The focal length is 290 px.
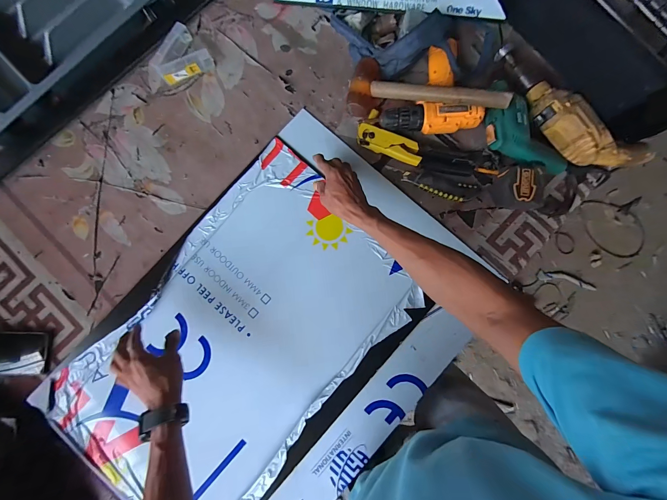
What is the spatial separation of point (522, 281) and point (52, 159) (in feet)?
5.23

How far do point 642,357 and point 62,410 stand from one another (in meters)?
1.93

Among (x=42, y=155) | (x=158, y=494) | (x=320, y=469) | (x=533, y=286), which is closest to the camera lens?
(x=158, y=494)

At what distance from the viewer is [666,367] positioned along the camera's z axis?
47.19 inches

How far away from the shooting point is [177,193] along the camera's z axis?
0.58 m

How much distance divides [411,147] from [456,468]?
488mm

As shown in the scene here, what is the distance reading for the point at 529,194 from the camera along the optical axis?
0.51 metres

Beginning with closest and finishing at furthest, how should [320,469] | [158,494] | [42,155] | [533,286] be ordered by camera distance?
[158,494]
[320,469]
[42,155]
[533,286]

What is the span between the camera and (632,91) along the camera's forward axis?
494 millimetres

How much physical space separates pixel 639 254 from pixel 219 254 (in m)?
1.72

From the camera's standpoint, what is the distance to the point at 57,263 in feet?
1.87

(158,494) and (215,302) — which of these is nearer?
(158,494)

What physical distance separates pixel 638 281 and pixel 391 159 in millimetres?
1423

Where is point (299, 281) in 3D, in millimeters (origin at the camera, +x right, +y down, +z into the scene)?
(-66, 61, 557)

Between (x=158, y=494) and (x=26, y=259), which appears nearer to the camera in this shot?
(x=158, y=494)

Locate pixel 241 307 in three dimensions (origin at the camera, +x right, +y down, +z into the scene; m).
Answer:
(-0.176, 0.110, 0.550)

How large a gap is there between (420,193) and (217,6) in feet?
1.90

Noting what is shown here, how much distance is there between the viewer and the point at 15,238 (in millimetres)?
571

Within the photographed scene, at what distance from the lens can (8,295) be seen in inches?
21.82

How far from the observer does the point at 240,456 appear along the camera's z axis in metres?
0.54

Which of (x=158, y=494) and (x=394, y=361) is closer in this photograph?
(x=158, y=494)

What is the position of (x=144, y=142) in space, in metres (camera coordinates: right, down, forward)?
(-0.383, -0.219, 0.583)

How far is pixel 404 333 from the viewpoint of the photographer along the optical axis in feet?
1.77
